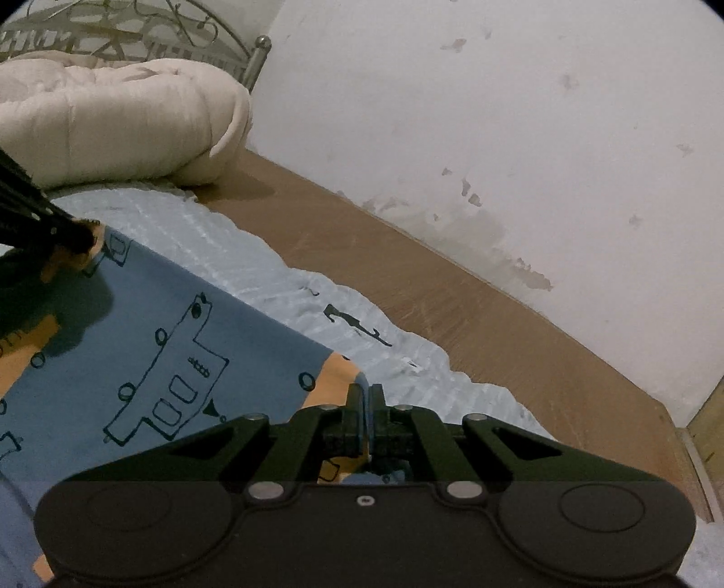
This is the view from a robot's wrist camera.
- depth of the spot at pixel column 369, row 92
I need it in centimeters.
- 107.3cm
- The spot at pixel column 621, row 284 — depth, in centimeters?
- 80.6cm
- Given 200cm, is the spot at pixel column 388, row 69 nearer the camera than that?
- yes
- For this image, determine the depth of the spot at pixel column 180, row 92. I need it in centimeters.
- 44.8cm
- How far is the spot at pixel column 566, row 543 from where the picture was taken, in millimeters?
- 36mm
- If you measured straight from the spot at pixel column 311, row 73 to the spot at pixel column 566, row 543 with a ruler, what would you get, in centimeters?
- 155.1cm
